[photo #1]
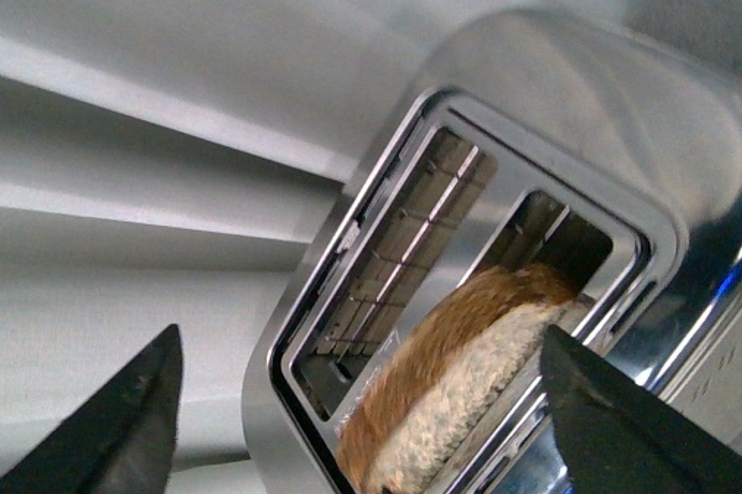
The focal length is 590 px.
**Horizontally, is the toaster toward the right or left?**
Right.

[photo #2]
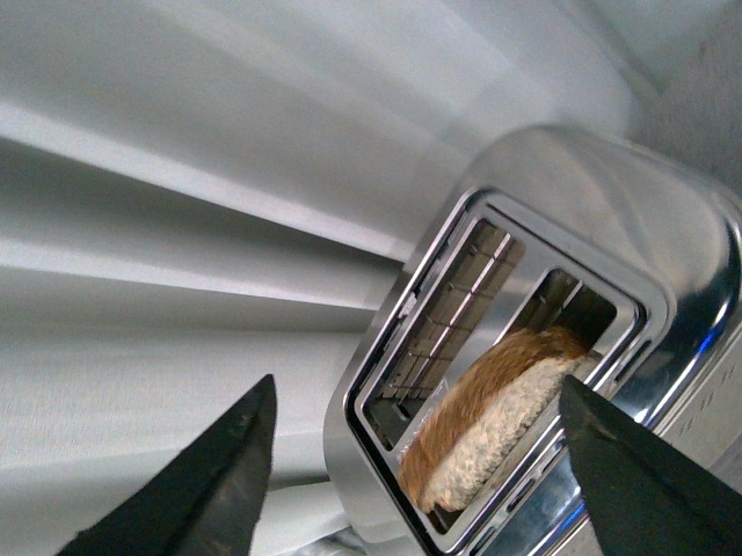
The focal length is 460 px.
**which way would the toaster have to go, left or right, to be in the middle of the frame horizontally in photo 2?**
Left.

